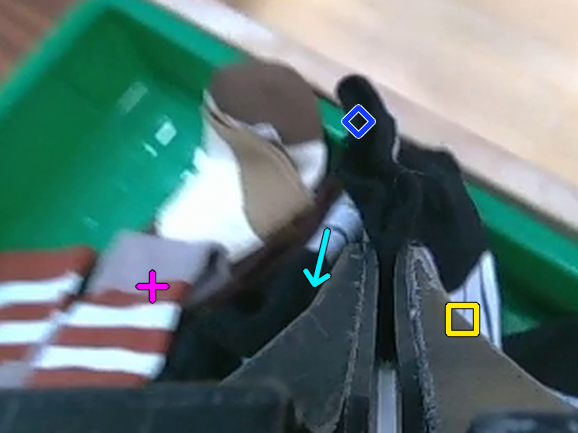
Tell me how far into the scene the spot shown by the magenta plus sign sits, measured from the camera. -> 30.3 cm
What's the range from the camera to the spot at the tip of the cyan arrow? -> 25.3 cm
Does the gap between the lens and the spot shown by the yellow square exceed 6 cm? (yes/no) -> yes
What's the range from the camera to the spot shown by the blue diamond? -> 15.2 cm
